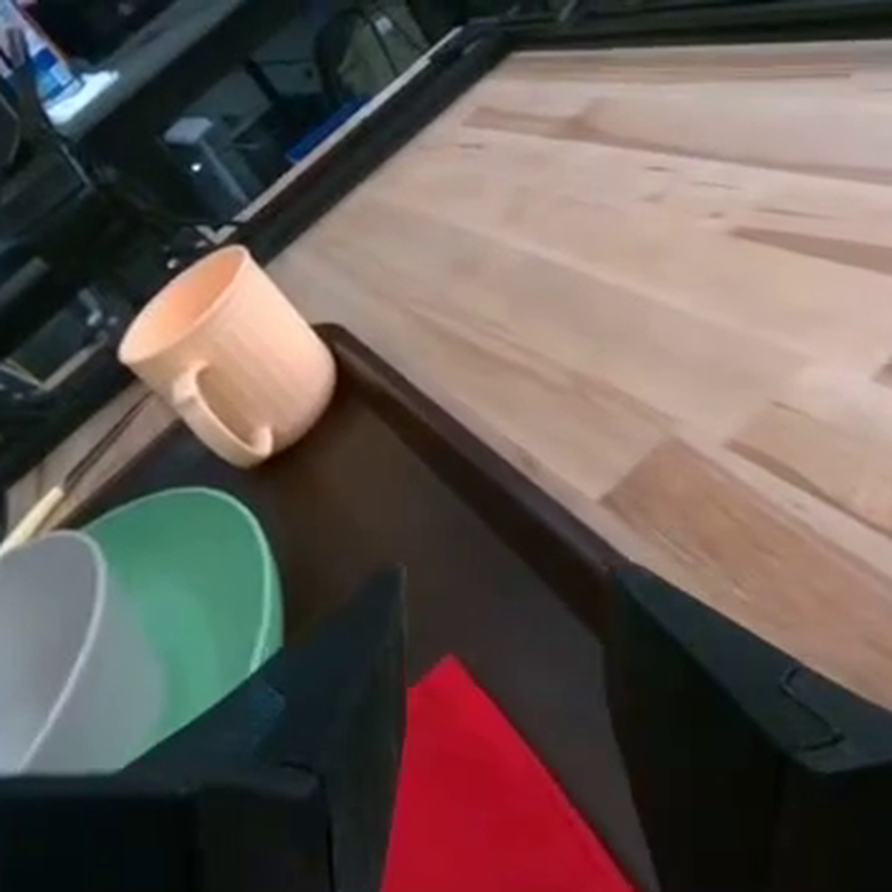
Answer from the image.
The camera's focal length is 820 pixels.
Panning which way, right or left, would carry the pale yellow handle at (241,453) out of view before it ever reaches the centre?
Right.
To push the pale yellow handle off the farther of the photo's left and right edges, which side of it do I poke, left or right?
Left.
